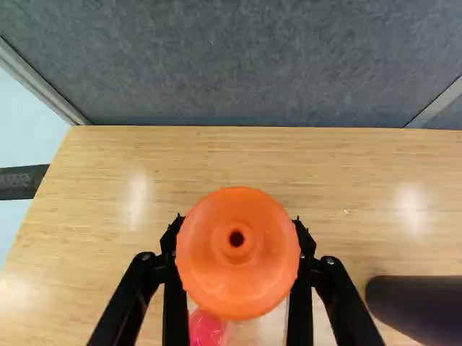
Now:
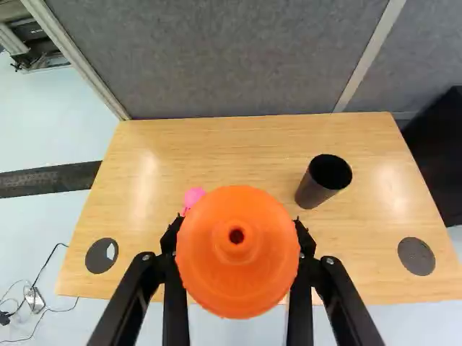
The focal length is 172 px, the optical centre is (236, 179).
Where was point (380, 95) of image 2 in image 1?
out of view
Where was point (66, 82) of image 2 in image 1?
hidden
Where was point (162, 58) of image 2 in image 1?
[124, 19]
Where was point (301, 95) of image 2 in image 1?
[366, 100]
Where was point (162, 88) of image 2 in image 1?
[131, 78]
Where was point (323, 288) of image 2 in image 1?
on the gripper
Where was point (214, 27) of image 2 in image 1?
out of view
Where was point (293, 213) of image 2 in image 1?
hidden
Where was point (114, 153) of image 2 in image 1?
[56, 183]
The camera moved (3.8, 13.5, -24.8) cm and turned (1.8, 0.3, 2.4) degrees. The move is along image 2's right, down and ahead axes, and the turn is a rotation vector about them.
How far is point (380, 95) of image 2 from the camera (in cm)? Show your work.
Match in image 1: out of view, so can't triangulate
Estimated depth ≈ 62.0 cm
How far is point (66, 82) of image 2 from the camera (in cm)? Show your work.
Match in image 1: hidden, so can't triangulate
Estimated depth ≈ 203.0 cm
